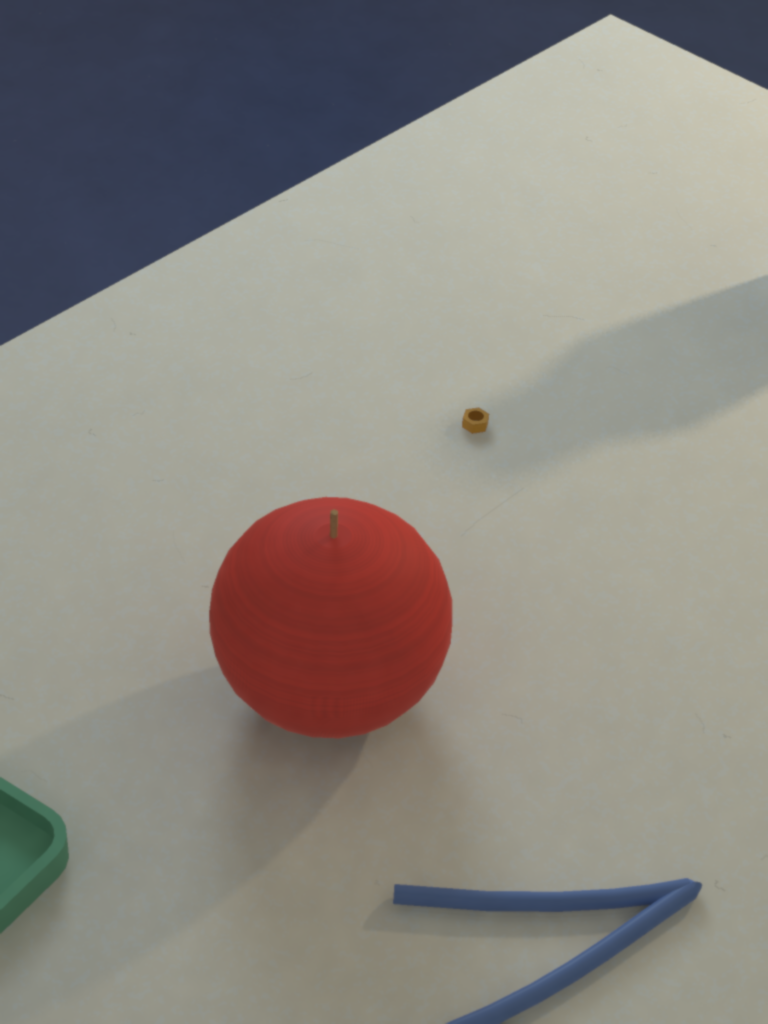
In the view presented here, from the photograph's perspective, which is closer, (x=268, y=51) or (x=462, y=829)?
(x=462, y=829)

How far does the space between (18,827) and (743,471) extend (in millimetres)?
317

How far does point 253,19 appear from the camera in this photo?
226.6cm

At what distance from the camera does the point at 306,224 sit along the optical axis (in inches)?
35.72

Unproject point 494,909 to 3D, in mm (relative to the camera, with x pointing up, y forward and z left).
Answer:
(-124, 637, -34)

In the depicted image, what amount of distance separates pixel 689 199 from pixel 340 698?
38.2cm

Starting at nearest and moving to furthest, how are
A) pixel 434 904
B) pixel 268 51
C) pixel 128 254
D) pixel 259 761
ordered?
1. pixel 434 904
2. pixel 259 761
3. pixel 128 254
4. pixel 268 51

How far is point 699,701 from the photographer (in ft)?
2.32

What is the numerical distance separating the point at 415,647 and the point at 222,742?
8.1 cm

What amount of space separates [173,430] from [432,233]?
17.3cm

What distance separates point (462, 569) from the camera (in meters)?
0.75

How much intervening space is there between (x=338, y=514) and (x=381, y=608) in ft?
0.12

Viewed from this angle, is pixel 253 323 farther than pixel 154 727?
Yes

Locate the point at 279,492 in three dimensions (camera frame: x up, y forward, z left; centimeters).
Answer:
(0.7, 77.8, 4.0)

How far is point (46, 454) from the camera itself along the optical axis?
0.79m

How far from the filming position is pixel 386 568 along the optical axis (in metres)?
0.65

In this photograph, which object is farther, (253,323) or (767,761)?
(253,323)

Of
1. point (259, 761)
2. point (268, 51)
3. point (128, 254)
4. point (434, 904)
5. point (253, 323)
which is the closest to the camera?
point (434, 904)

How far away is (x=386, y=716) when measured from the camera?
663mm

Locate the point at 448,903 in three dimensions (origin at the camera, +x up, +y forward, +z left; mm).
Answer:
(-122, 637, -20)

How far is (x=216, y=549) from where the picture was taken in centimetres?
75.4

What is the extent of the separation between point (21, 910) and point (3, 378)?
0.860 feet

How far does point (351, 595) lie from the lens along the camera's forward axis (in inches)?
25.28
